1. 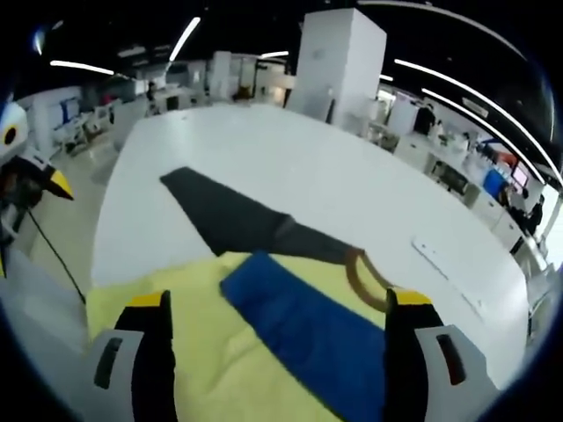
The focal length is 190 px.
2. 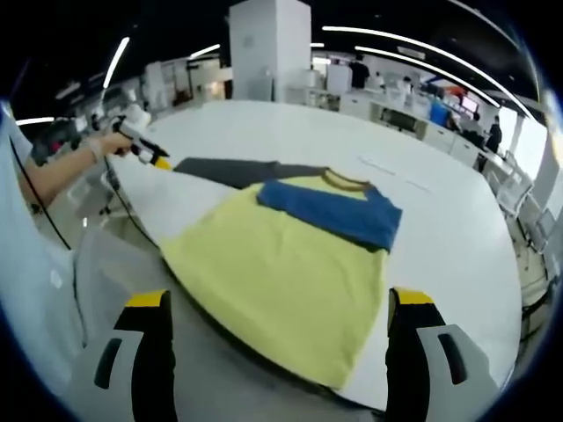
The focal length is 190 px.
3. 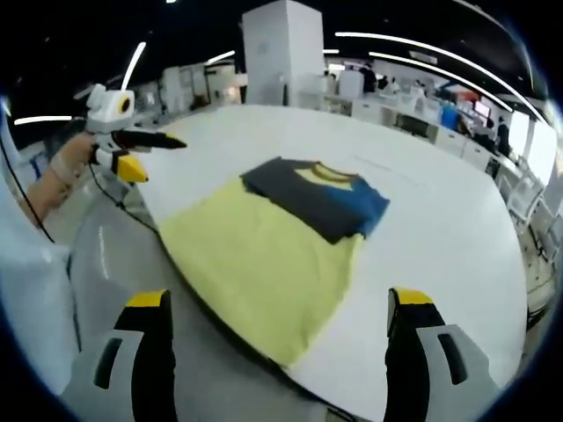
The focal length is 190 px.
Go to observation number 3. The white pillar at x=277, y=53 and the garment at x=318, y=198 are 3016 mm apart.
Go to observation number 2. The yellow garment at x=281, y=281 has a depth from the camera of 266 mm.
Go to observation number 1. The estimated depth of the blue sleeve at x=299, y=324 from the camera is 192 mm.
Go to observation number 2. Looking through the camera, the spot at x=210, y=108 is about 1273 mm away.
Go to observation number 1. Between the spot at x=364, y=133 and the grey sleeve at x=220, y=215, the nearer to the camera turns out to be the grey sleeve at x=220, y=215.
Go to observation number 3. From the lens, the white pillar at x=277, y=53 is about 2155 mm away.
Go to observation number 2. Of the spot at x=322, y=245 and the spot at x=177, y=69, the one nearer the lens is the spot at x=322, y=245.
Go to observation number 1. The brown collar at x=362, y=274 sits 257 mm from the camera.
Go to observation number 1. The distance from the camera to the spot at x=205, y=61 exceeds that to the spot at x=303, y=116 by 2781 mm.
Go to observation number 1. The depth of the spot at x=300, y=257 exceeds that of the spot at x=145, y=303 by 212 mm.
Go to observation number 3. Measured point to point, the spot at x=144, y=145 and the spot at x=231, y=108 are 1479 mm apart.
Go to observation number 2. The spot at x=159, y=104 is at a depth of 4251 mm.
